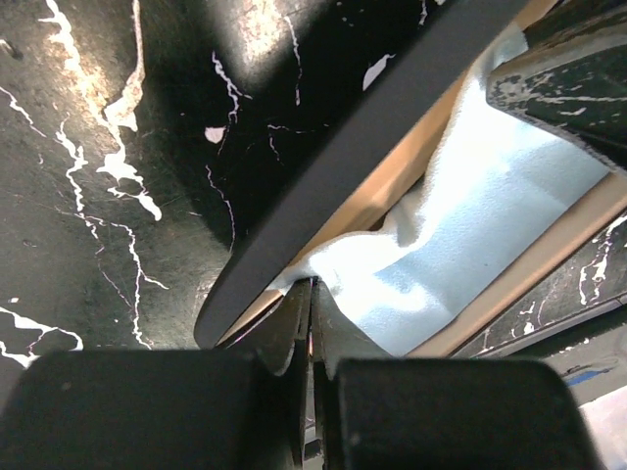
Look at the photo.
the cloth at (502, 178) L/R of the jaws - right
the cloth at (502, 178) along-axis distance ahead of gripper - 1.2 inches
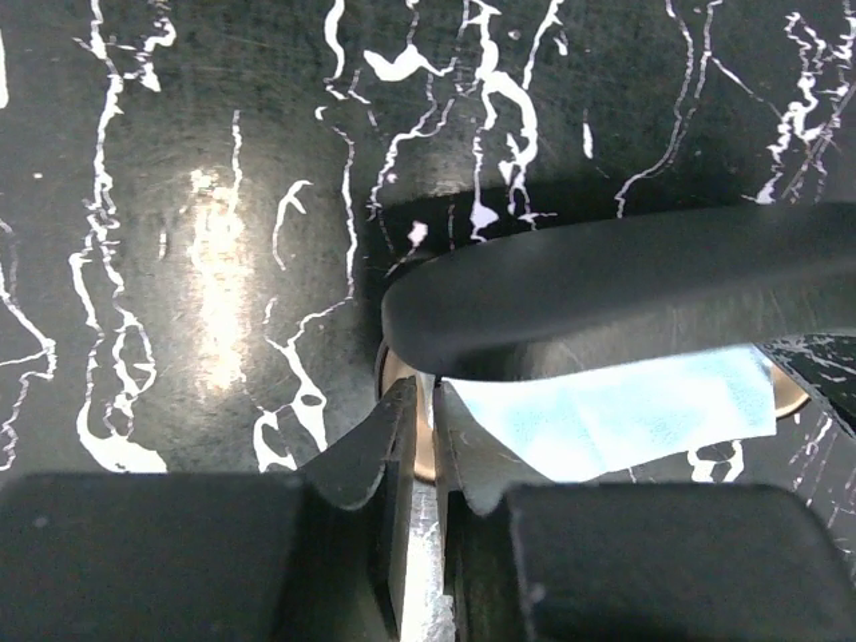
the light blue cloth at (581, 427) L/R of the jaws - right
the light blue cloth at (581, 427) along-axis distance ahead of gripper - 0.4 inches
